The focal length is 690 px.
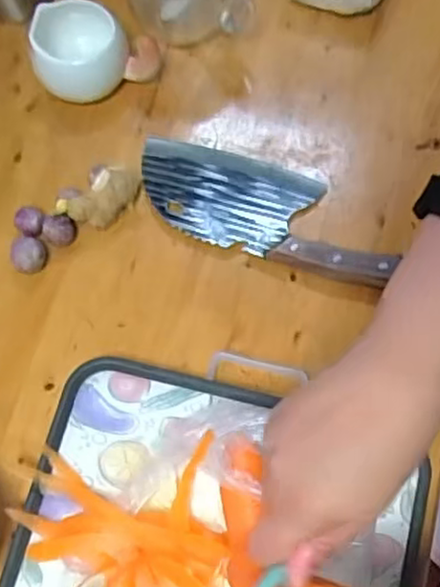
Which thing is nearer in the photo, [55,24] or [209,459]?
[209,459]

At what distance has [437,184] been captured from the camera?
0.365 metres

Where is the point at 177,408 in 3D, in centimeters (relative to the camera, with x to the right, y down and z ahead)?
(-3.3, 9.0, 52.7)

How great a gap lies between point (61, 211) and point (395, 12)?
363 millimetres

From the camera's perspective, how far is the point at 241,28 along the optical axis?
644 mm

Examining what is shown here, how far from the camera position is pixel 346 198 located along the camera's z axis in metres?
0.610

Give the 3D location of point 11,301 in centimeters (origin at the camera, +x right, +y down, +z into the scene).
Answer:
(-17.5, 0.9, 57.8)

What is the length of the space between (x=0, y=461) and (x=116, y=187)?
241 millimetres

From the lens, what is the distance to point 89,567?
1.568 feet

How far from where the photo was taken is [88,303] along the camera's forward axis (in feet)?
1.896

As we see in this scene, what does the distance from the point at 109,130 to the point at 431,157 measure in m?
0.290

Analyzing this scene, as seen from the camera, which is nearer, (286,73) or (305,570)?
(305,570)

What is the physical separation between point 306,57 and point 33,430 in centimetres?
41.5

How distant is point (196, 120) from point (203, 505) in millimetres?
348

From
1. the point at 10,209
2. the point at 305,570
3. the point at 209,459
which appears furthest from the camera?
the point at 10,209

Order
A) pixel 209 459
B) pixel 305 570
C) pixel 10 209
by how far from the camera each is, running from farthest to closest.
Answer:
pixel 10 209 → pixel 209 459 → pixel 305 570

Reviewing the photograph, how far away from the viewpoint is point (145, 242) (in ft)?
1.954

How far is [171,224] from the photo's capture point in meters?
0.598

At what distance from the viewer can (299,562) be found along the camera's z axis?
35.7 centimetres

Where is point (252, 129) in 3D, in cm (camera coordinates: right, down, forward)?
(2.8, -14.3, 63.7)

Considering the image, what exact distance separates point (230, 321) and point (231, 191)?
0.119 meters

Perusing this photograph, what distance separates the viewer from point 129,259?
0.590 m
